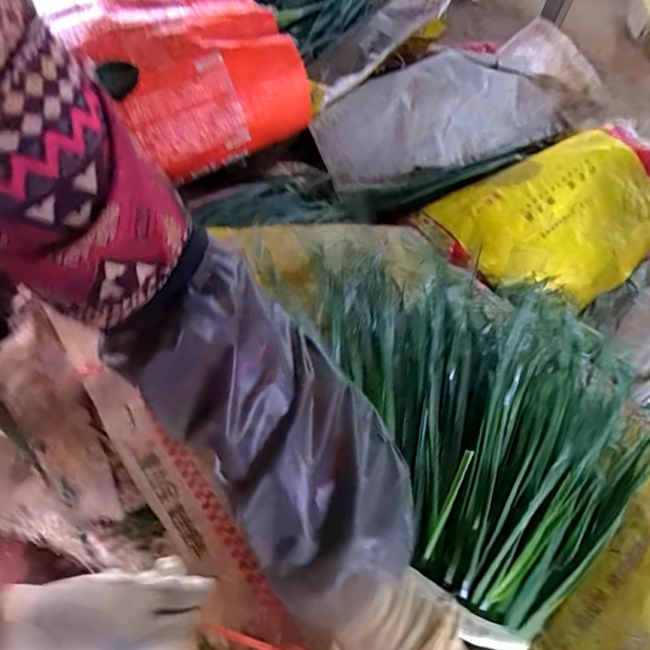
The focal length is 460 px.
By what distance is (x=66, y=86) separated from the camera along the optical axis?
0.17 m

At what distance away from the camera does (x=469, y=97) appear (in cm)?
87.3

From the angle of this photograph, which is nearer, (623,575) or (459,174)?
(623,575)

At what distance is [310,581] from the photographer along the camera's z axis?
285 millimetres

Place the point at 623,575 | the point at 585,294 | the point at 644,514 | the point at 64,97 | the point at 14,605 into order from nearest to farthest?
the point at 64,97 → the point at 14,605 → the point at 623,575 → the point at 644,514 → the point at 585,294

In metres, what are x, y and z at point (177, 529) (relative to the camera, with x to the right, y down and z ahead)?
(-0.130, 0.180, 0.394)

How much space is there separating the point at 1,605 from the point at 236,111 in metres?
0.58

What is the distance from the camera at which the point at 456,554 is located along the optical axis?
35.9 cm

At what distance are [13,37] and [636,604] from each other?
0.58 metres

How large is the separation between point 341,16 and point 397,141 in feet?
1.23

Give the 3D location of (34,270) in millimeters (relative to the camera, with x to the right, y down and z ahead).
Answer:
(-118, -22, 185)

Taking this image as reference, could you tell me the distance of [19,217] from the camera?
170 mm

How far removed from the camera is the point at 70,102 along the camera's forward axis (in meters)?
0.17

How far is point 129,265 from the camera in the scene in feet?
0.64

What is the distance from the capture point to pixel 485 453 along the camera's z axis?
15.37 inches

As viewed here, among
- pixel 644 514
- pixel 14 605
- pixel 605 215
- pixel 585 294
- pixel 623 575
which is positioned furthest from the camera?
pixel 605 215

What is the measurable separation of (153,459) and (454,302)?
0.34m

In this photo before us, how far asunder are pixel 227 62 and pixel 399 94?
0.31 m

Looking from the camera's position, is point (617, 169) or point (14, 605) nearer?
point (14, 605)

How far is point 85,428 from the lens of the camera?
443 mm

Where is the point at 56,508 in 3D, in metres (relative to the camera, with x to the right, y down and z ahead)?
(-0.283, 0.194, 0.471)

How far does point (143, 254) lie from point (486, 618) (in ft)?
1.16
